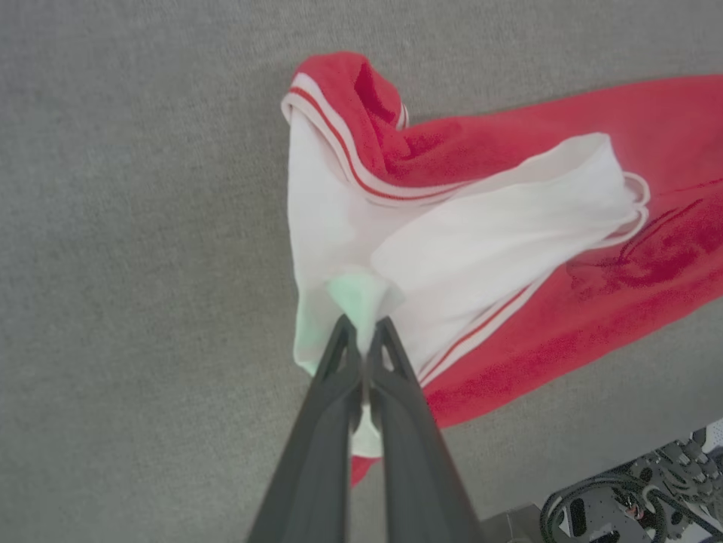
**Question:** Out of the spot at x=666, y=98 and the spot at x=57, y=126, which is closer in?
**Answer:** Closer: the spot at x=57, y=126

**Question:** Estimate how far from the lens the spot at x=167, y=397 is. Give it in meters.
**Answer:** 0.202 m or so.

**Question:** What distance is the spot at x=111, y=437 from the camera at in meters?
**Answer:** It's 0.200 m away.

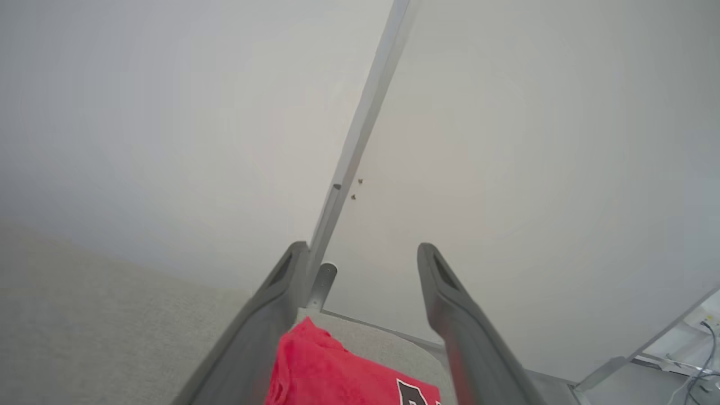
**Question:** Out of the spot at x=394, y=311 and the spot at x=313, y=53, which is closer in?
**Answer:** Closer: the spot at x=313, y=53

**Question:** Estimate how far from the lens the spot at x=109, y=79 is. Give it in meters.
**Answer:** 0.403 m or so.

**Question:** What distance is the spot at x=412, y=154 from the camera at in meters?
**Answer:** It's 0.522 m away.

